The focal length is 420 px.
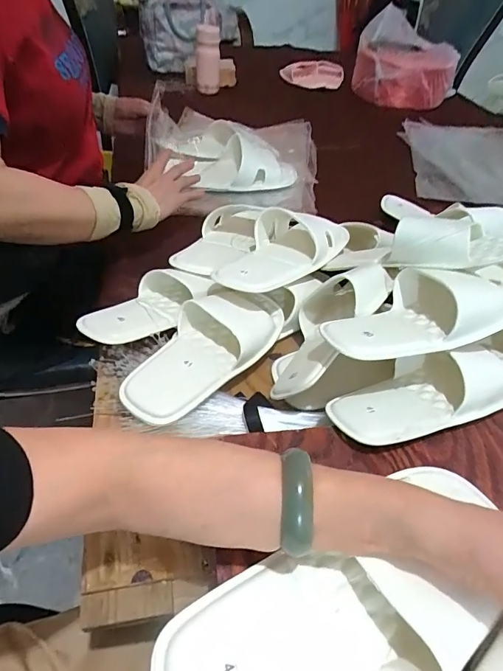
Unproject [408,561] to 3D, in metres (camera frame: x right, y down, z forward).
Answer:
(0.099, 0.142, 0.263)

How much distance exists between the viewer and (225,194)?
31.71 inches

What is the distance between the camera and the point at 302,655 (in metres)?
0.257

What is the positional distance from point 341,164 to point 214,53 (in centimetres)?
50.9

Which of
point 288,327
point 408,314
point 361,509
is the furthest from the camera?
point 288,327

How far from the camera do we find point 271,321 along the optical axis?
19.93 inches

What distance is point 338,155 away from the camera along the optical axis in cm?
122.9

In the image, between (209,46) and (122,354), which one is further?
(209,46)

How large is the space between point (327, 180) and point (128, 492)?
3.880 ft

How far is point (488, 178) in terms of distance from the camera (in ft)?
3.052

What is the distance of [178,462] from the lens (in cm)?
26.8

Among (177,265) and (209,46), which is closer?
(177,265)

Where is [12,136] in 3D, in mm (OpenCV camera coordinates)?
(-330, -274, 577)

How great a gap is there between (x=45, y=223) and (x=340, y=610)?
467mm

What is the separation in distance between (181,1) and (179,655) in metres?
1.742

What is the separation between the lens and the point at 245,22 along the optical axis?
2.398m

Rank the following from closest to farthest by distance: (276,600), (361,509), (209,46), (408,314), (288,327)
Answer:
(361,509)
(276,600)
(408,314)
(288,327)
(209,46)

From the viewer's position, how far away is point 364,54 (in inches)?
52.02

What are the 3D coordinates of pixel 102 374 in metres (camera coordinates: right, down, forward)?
(-0.166, 0.044, 0.468)

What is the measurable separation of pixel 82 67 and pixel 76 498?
598 millimetres

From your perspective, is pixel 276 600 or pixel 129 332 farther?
pixel 129 332

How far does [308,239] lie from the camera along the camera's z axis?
2.228 feet

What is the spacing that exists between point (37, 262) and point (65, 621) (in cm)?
45.8
